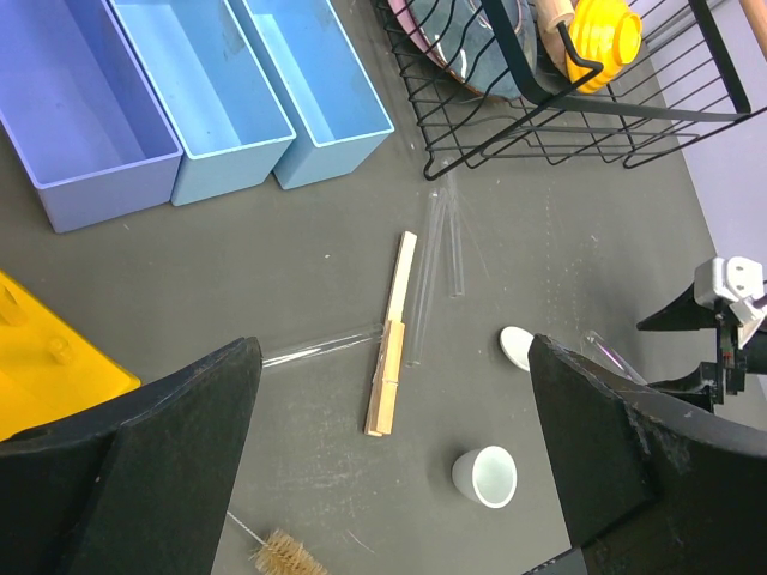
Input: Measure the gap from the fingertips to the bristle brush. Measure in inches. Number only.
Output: 8.4
